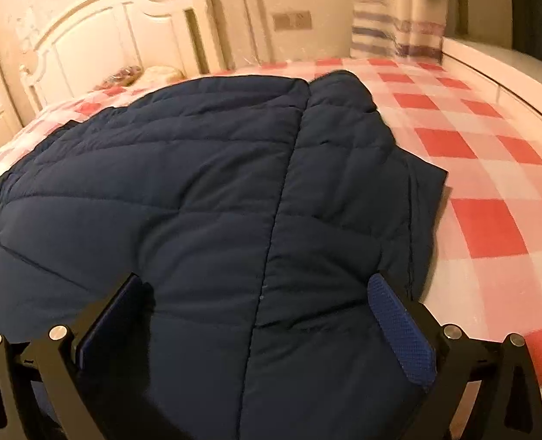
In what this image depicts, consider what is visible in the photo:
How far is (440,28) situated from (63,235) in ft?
2.27

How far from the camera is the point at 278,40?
1027mm

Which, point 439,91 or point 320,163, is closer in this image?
point 320,163

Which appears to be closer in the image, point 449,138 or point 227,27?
point 449,138

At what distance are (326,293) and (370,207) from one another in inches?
2.01

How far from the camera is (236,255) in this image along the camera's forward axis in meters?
0.11

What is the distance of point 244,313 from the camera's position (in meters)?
0.10

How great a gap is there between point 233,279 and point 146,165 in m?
0.09

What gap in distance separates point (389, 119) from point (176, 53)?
122.4 centimetres

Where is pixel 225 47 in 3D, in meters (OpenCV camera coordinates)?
(-0.212, -0.825, 1.072)

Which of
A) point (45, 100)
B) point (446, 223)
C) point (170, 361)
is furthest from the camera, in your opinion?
point (45, 100)

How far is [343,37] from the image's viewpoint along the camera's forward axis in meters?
0.98

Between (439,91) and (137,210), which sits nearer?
(137,210)

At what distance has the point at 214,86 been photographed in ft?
0.74

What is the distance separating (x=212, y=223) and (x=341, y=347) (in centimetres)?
7.8

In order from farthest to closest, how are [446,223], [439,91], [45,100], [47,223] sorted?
[45,100], [439,91], [446,223], [47,223]

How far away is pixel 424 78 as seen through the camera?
0.36 m

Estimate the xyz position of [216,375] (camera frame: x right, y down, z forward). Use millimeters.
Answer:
(-19, 58, 85)

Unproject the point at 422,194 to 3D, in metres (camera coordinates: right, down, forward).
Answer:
(0.094, -0.014, 0.146)

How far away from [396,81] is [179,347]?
44.7cm

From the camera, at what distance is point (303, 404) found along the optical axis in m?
0.08

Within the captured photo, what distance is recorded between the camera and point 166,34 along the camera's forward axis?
0.99m

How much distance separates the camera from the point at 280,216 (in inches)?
4.74
